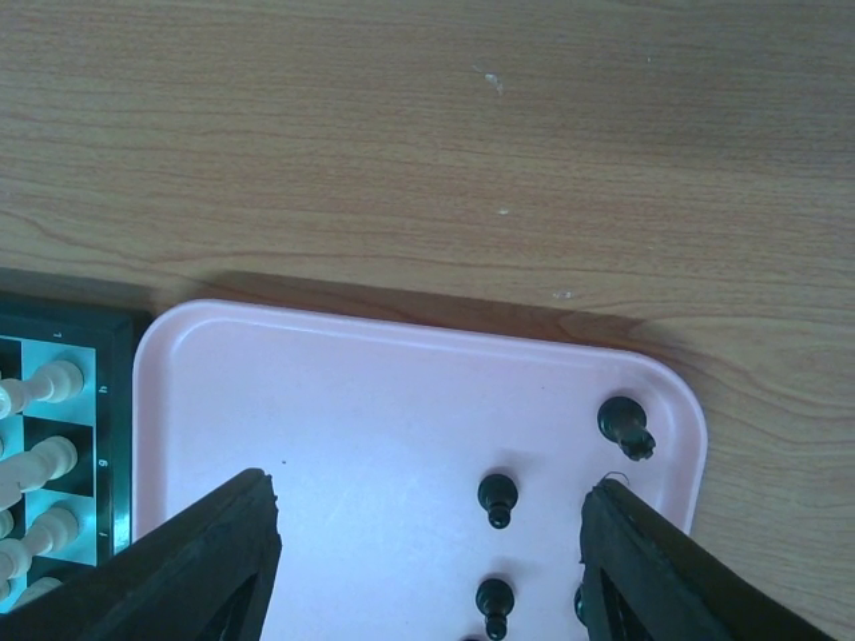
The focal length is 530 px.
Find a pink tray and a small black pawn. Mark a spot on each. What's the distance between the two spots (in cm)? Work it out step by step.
Pink tray: at (376, 421), depth ≈ 21.2 cm
Small black pawn: at (497, 490), depth ≈ 20.4 cm
Offset across the image ≈ 5.5 cm
Depth offset = 21.2 - 20.4 = 0.8 cm
Total distance = √(offset across the image² + depth offset²) = √(5.5² + 0.8²) = 5.6 cm
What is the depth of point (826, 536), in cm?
19.8
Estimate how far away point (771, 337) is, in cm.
19.0
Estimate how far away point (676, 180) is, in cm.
18.6
